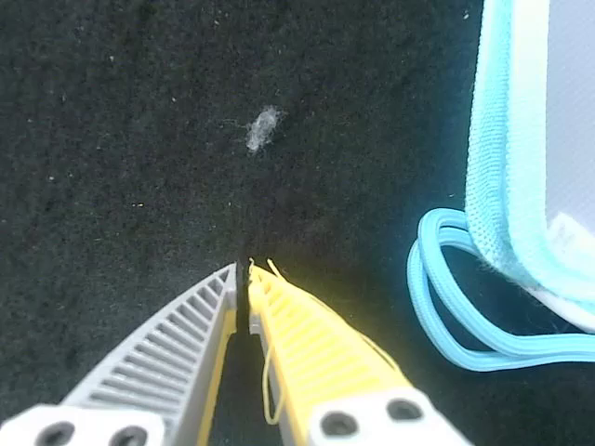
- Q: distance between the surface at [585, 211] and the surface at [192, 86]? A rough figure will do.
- 6 inches.
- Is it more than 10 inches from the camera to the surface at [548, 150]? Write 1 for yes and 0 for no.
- 0
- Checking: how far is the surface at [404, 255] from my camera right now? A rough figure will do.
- 6 inches.
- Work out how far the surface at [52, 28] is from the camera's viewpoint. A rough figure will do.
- 6 inches.
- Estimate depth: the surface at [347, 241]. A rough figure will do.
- 6 inches.
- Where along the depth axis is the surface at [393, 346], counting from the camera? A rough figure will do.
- 6 inches.
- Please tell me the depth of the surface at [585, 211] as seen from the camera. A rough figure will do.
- 6 inches.
